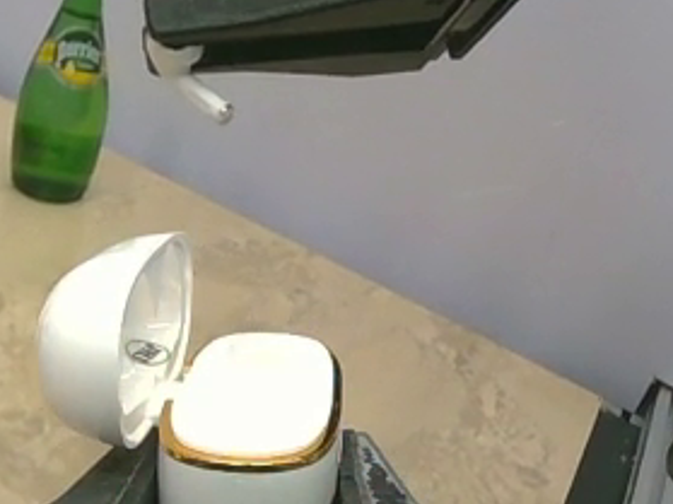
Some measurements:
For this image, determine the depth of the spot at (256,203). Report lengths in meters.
0.872 meters from the camera.
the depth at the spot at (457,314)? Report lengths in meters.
Roughly 0.823 meters.
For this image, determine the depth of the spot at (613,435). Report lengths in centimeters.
That's 69.5 centimeters.
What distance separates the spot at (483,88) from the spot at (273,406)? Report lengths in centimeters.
They're about 67.2 centimeters apart.
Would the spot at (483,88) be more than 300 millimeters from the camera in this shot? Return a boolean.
True
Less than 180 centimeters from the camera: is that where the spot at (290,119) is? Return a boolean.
True
